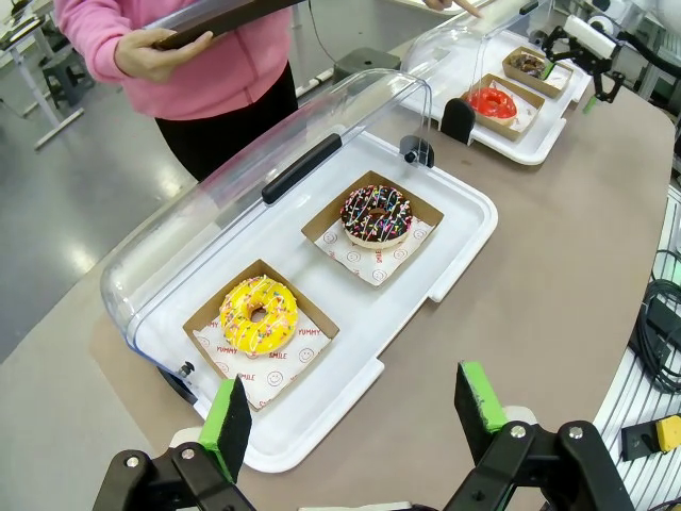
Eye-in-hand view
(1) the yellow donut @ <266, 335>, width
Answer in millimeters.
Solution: 90 millimeters
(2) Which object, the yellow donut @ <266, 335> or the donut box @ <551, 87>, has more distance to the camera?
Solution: the donut box
